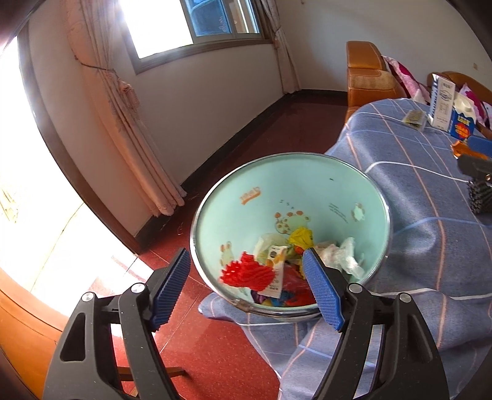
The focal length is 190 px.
**Question:** Tell me how wide the yellow wrapper is.
**Answer:** about 1.8 in

**Question:** In this picture, how far from the camera is the pale green bin?
**Answer:** about 10.3 in

**Question:** So how far is the yellow wrapper near (301,237) from the pale green bin near (338,197)?
**Answer:** about 4.1 in

